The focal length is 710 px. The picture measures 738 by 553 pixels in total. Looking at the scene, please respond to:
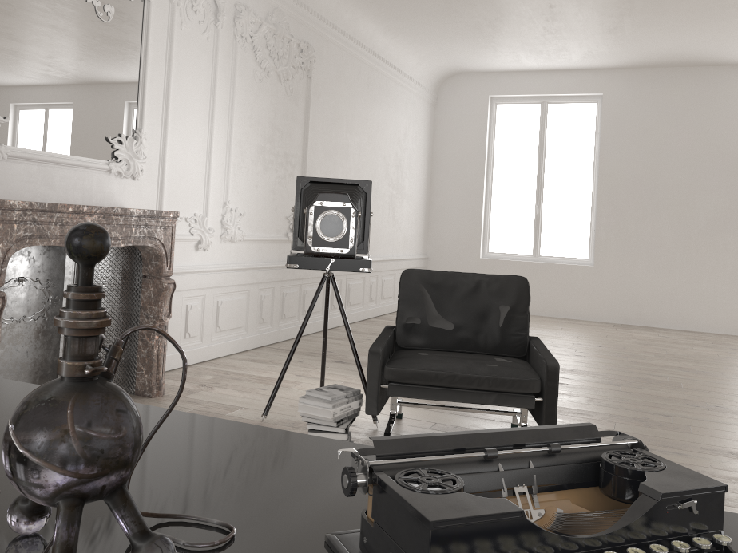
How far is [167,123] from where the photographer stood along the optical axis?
5.23 meters

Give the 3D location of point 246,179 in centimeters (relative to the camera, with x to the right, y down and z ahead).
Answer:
(-112, -88, 637)

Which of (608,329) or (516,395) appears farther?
(608,329)

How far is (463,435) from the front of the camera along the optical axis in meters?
0.78

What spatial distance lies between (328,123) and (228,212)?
224 cm

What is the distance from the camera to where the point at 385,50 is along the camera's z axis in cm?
912

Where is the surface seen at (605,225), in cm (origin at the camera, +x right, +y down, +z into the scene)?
(355, -77, 1061)

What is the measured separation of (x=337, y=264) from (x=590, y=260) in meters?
7.50

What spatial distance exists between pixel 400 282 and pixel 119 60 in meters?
2.46

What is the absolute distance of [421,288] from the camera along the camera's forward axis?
4417mm

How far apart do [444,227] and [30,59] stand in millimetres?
8138

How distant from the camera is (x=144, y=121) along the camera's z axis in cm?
500

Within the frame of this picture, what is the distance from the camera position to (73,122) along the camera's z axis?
4439mm

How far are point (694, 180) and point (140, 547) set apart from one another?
10789mm

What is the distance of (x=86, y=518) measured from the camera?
76 centimetres

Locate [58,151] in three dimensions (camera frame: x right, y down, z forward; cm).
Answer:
(-194, -78, 435)

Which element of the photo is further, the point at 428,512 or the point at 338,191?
the point at 338,191

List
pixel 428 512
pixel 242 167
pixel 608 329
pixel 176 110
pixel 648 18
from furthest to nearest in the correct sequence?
pixel 608 329
pixel 648 18
pixel 242 167
pixel 176 110
pixel 428 512

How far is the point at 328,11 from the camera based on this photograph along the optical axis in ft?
24.6

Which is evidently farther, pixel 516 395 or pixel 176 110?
pixel 176 110

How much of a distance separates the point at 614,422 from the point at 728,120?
22.7 feet

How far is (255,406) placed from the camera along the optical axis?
15.4 ft

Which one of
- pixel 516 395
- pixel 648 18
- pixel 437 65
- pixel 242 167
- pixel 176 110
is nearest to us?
pixel 516 395
